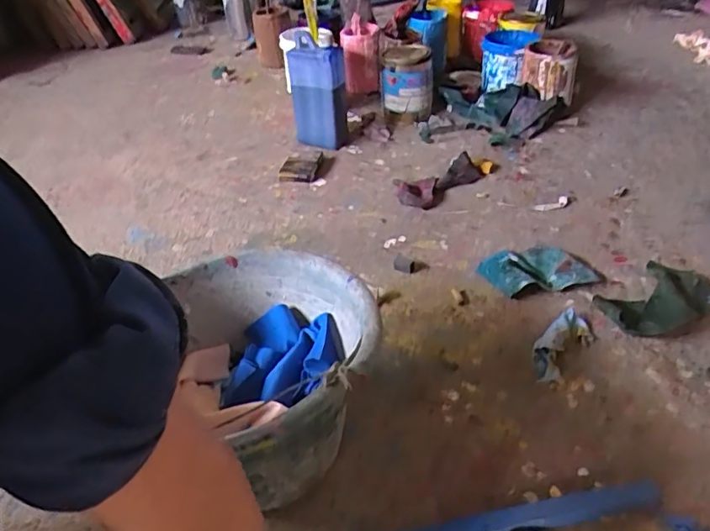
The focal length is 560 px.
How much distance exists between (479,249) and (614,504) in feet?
1.38

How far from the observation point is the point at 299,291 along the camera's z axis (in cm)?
59.9

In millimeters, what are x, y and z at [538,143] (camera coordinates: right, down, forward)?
(367, -244, 1121)

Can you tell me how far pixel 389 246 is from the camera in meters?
0.87

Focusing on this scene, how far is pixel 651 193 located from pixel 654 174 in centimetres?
7.9

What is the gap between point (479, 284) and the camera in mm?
758

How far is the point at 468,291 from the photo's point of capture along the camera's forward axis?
754 millimetres

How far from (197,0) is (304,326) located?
68.51 inches

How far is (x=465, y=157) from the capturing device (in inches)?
40.12

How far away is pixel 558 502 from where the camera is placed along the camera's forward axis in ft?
1.65

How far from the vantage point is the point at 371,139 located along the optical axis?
1.19 metres

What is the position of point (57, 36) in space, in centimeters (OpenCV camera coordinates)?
(-92.1, -71.0, 174.0)

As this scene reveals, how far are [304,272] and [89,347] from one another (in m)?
0.41

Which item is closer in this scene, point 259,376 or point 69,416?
point 69,416

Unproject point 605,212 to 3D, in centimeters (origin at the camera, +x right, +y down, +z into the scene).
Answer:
(40.9, -8.6, 91.9)

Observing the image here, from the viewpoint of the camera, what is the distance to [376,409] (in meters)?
0.61

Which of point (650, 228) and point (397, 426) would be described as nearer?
point (397, 426)

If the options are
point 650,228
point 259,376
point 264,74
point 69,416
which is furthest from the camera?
point 264,74

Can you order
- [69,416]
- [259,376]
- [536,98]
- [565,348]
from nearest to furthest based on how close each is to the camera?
1. [69,416]
2. [259,376]
3. [565,348]
4. [536,98]

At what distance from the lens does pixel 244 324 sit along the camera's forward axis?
0.62 meters

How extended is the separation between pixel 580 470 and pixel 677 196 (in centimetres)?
60.0

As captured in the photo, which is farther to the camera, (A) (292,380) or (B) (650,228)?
(B) (650,228)

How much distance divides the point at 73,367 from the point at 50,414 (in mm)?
16
